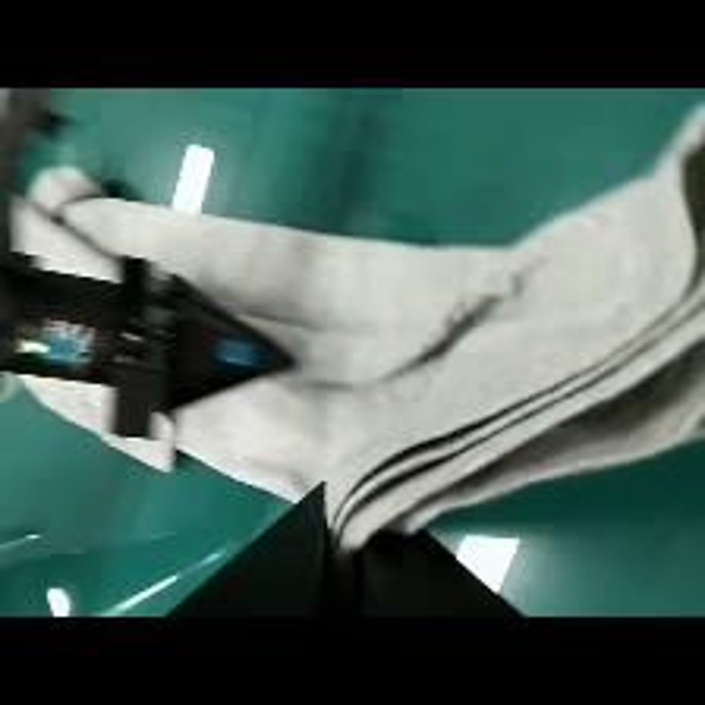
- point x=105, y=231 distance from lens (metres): 0.52
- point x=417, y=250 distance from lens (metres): 0.37
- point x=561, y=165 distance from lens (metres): 0.33
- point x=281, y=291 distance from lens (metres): 0.42
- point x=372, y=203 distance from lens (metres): 0.39
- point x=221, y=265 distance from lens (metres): 0.45
